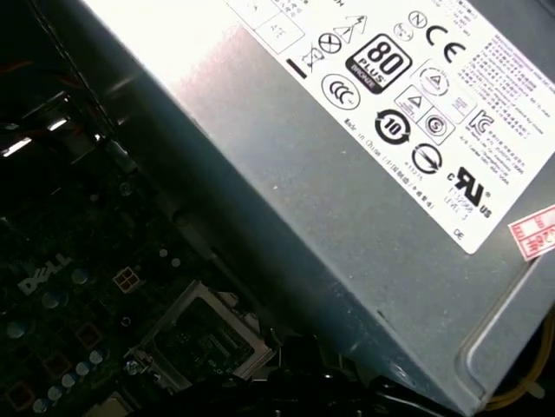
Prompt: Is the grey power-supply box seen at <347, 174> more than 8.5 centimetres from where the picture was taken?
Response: No.

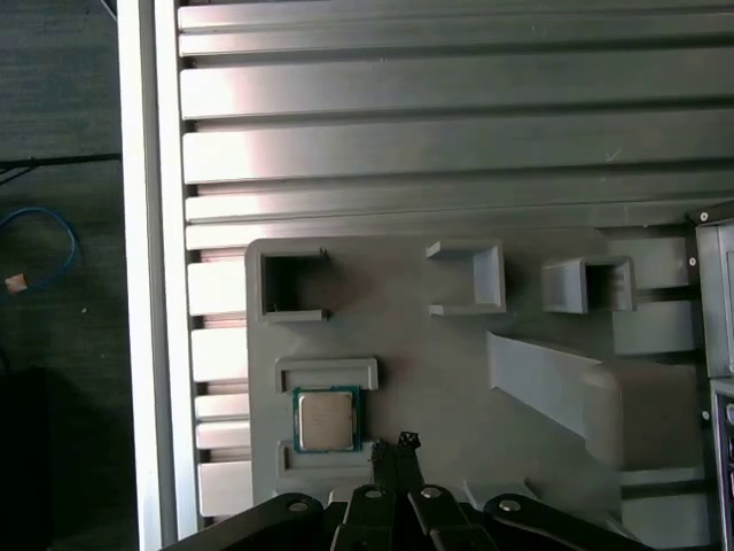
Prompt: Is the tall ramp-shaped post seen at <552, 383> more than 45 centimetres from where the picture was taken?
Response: No.

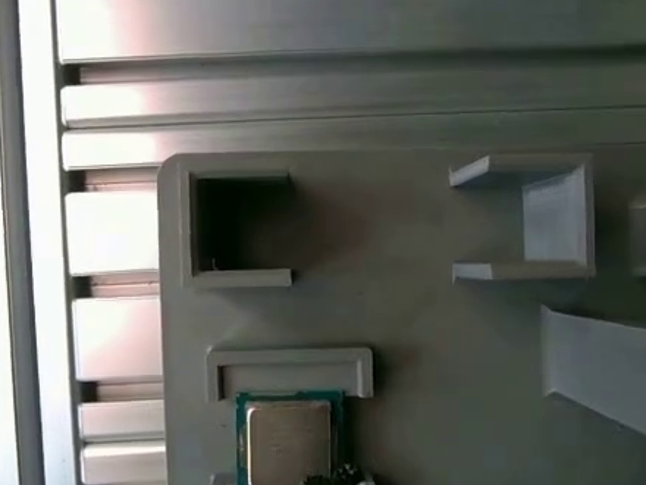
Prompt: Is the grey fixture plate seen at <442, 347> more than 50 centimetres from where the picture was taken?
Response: No.

